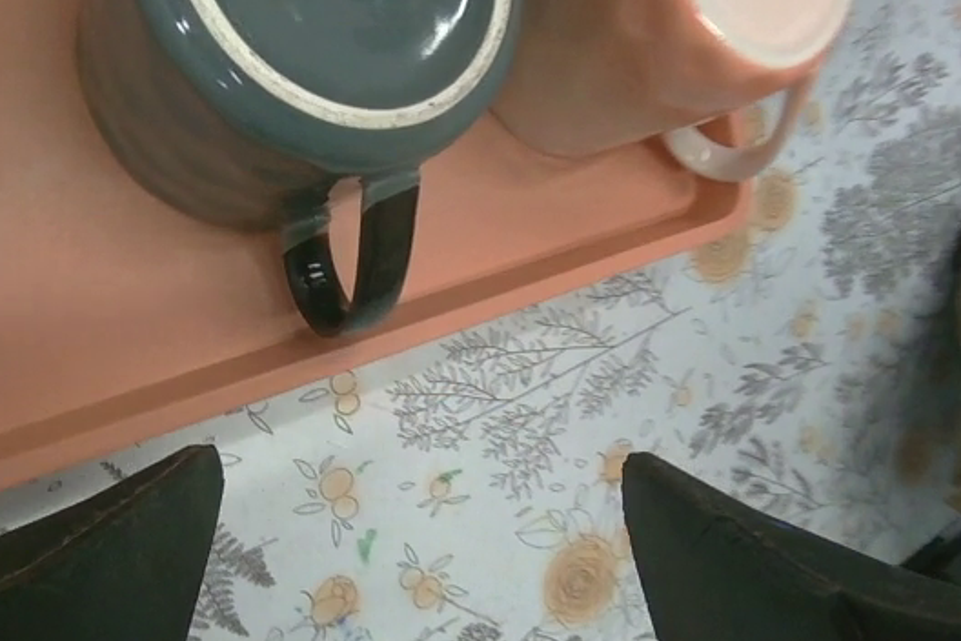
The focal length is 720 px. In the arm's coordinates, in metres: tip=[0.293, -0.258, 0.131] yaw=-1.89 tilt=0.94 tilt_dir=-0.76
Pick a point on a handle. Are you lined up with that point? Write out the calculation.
Handle: pixel (390, 193)
Spot straight below the gripper: (263, 417)
Error right in the picture ≈ -0.002 m
Error up in the picture ≈ 0.057 m
Picture right, in the arm's axes = (cos(yaw), sin(yaw)) = (cos(-1.89), sin(-1.89)) = (-0.314, -0.949)
Picture up, in the arm's axes = (-sin(yaw), cos(yaw)) = (0.949, -0.314)
Move = error right × picture right + error up × picture up = -0.002 × (-0.314, -0.949) + 0.057 × (0.949, -0.314) = (0.055, -0.016) m
Target = tip + move = (0.293, -0.258) + (0.055, -0.016) = (0.348, -0.274) m
Length of the move = √(0.055² + (-0.016)²) = 0.057 m
Lined up (within 0.02 m)? 0.057 ≥ 0.02, so no
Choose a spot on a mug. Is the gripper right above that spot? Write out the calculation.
Mug: pixel (261, 73)
Spot straight below the gripper: (263, 417)
Error right in the picture ≈ -0.034 m
Error up in the picture ≈ 0.074 m
Picture right, in the arm's axes = (cos(yaw), sin(yaw)) = (cos(-1.89), sin(-1.89)) = (-0.314, -0.949)
Picture up, in the arm's axes = (-sin(yaw), cos(yaw)) = (0.949, -0.314)
Move = error right × picture right + error up × picture up = -0.034 × (-0.314, -0.949) + 0.074 × (0.949, -0.314) = (0.081, 0.009) m
Target = tip + move = (0.293, -0.258) + (0.081, 0.009) = (0.374, -0.249) m
Length of the move = √(0.081² + 0.009²) = 0.081 m
Lined up (within 0.02 m)? 0.081 ≥ 0.02, so no
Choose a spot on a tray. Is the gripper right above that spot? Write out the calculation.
Tray: pixel (53, 321)
Spot straight below the gripper: (263, 417)
Error right in the picture ≈ -0.064 m
Error up in the picture ≈ 0.031 m
Picture right, in the arm's axes = (cos(yaw), sin(yaw)) = (cos(-1.89), sin(-1.89)) = (-0.314, -0.949)
Picture up, in the arm's axes = (-sin(yaw), cos(yaw)) = (0.949, -0.314)
Move = error right × picture right + error up × picture up = -0.064 × (-0.314, -0.949) + 0.031 × (0.949, -0.314) = (0.050, 0.051) m
Target = tip + move = (0.293, -0.258) + (0.050, 0.051) = (0.343, -0.207) m
Length of the move = √(0.050² + 0.051²) = 0.071 m
Lined up (within 0.02 m)? 0.071 ≥ 0.02, so no
